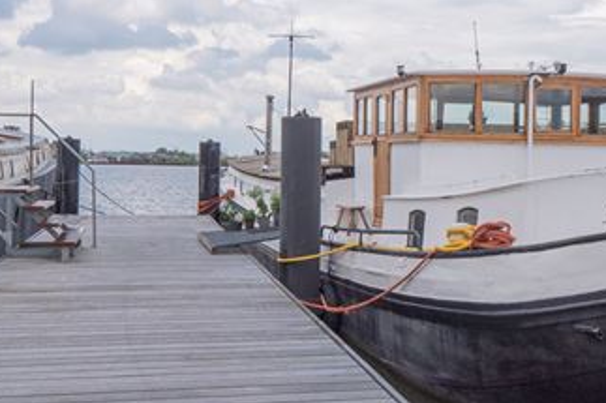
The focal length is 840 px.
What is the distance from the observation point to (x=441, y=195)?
9132 mm

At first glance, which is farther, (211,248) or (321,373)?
(211,248)

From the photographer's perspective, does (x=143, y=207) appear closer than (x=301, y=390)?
No

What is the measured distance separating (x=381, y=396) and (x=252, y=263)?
5.83 meters

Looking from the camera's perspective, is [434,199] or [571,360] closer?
[571,360]

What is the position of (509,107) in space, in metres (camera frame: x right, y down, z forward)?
(2.56, -1.15, 10.17)

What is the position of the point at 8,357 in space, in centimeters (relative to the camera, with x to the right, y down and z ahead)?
(-204, 107, 620)

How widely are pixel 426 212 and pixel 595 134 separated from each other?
265 centimetres

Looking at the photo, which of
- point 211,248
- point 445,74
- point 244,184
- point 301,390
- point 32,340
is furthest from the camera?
point 244,184

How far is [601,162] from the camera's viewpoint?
10.3m

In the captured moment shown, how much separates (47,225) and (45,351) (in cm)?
543

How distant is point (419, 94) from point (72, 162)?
1194 cm

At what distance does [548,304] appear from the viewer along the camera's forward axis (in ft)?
24.6

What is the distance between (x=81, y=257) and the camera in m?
11.3

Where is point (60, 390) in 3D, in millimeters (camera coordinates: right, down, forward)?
(-1459, 1135, 5393)

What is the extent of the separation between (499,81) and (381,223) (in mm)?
2553

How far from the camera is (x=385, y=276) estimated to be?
9.70 metres

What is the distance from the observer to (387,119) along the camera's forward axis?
11446 mm

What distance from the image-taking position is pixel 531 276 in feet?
25.0

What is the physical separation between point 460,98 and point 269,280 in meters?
3.22

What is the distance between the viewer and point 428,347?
9047 mm

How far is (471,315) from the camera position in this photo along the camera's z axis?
8210 millimetres

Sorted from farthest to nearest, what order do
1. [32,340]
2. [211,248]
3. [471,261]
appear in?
[211,248] → [471,261] → [32,340]
